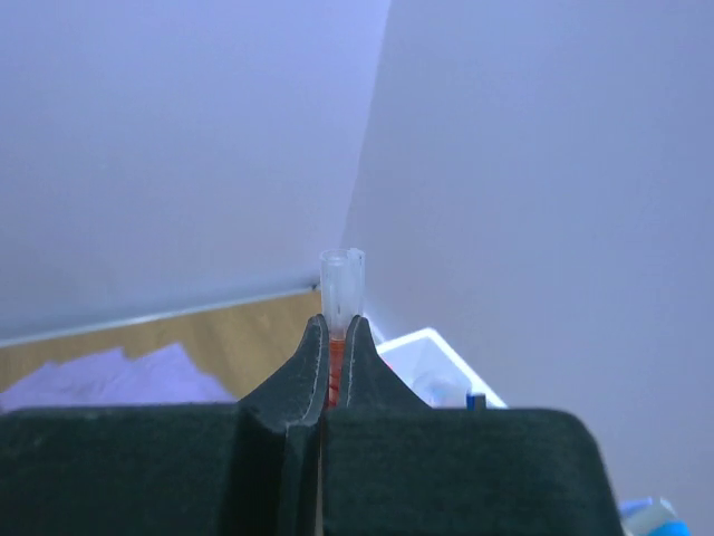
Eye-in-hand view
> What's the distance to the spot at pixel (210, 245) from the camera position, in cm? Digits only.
73.9
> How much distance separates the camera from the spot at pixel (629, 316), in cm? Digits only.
42.0
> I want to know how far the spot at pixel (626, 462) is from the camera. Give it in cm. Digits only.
43.9
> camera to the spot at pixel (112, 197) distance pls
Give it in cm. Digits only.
61.5
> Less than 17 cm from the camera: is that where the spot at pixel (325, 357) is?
yep
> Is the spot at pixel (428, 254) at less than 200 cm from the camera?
yep
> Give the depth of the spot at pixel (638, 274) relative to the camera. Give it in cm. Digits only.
40.8
